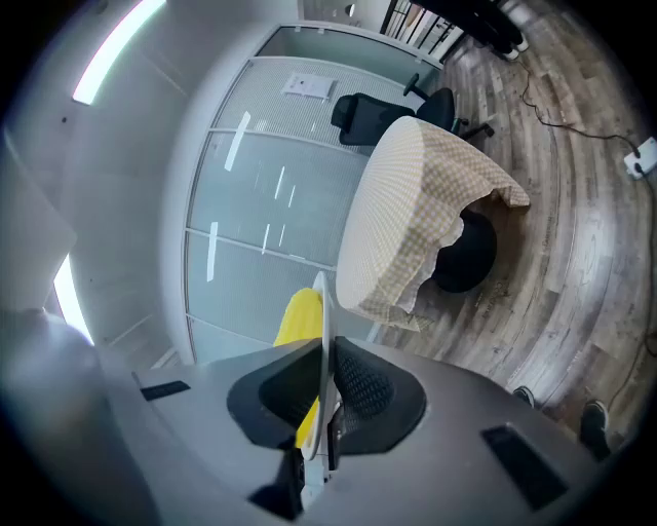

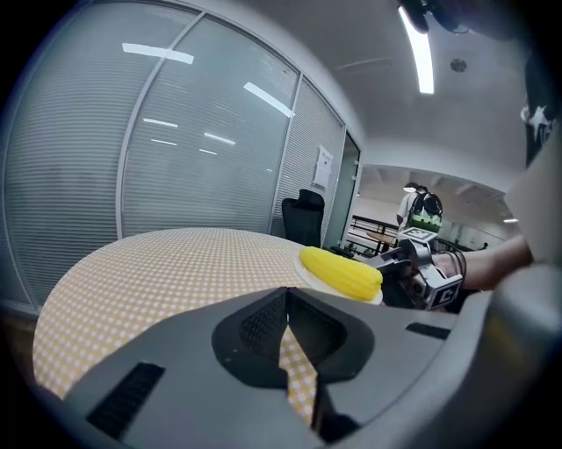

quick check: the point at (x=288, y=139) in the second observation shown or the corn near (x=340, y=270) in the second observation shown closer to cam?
corn near (x=340, y=270) in the second observation shown
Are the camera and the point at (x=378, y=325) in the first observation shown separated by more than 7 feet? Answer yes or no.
no
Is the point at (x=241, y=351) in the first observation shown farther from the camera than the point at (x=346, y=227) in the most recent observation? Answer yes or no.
no
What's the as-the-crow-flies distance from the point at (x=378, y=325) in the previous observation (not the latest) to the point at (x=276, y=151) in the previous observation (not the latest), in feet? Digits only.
6.6
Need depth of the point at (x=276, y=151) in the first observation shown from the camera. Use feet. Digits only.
3.9
